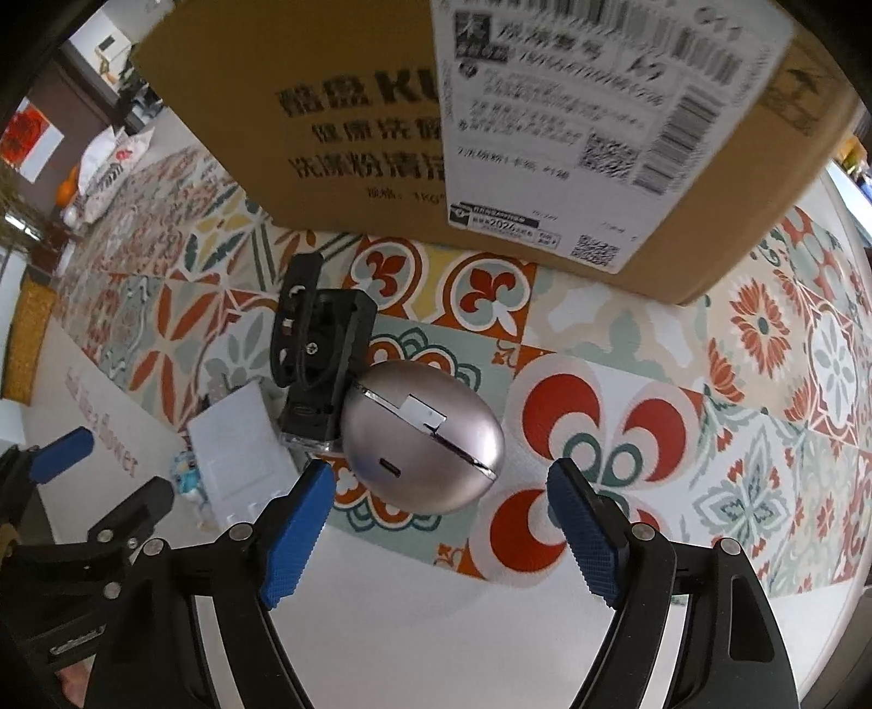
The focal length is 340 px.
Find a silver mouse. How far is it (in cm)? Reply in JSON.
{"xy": [422, 442], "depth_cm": 10.6}
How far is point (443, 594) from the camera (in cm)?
11.9
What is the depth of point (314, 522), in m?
0.09
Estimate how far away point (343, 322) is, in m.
0.13
